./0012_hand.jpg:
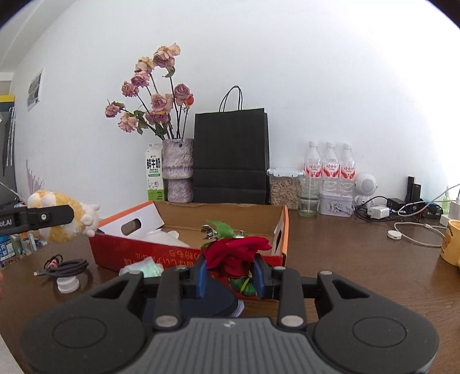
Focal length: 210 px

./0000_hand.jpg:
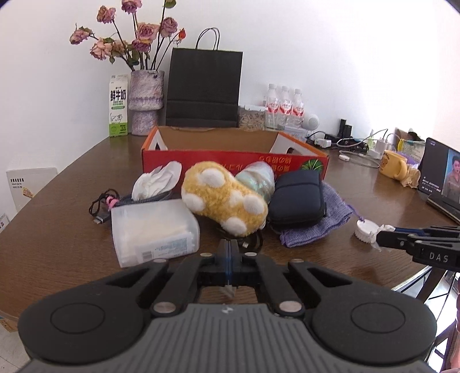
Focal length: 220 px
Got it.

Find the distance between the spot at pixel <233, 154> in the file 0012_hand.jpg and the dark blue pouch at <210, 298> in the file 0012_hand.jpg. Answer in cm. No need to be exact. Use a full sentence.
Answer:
The distance separating the spot at pixel <233, 154> in the file 0012_hand.jpg and the dark blue pouch at <210, 298> in the file 0012_hand.jpg is roughly 55cm.
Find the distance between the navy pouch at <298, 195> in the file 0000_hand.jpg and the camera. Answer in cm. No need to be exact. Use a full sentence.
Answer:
Measured from the camera, the navy pouch at <298, 195> in the file 0000_hand.jpg is 26cm away.
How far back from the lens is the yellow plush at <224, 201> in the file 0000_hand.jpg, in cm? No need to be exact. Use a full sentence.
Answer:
The camera sees the yellow plush at <224, 201> in the file 0000_hand.jpg at a depth of 22cm.
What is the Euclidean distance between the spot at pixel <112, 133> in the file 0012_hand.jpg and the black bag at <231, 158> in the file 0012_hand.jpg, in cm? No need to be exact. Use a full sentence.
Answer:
Between the spot at pixel <112, 133> in the file 0012_hand.jpg and the black bag at <231, 158> in the file 0012_hand.jpg, the distance is 70cm.
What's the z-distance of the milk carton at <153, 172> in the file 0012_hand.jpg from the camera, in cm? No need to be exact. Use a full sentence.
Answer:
The scene depth at the milk carton at <153, 172> in the file 0012_hand.jpg is 80cm.
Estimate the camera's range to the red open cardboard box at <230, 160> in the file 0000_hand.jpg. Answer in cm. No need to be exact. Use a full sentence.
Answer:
The photo places the red open cardboard box at <230, 160> in the file 0000_hand.jpg at a depth of 33cm.
